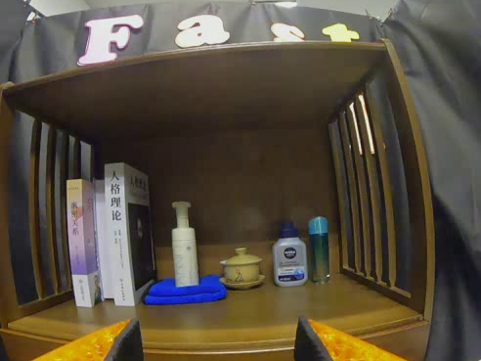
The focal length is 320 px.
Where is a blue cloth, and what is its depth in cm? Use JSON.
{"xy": [207, 290], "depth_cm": 51.4}
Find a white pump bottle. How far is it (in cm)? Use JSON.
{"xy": [182, 234], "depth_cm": 57.7}
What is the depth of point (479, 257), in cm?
77.8
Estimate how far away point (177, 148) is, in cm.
70.7
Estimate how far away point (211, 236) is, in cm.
67.7
